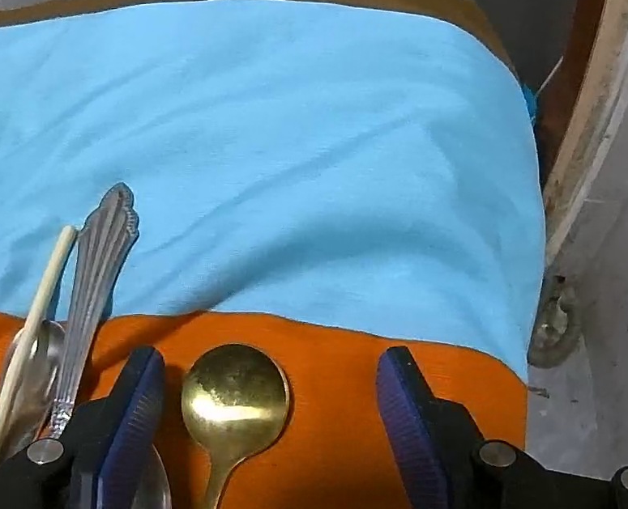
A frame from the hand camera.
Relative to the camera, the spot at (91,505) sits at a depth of 6.2cm.
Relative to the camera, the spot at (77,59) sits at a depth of 18.5cm.
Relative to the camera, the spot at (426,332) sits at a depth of 13.4cm.
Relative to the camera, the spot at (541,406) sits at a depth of 85.8cm.
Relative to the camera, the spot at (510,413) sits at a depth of 12.9cm.
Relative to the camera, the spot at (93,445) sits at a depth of 7.4cm.
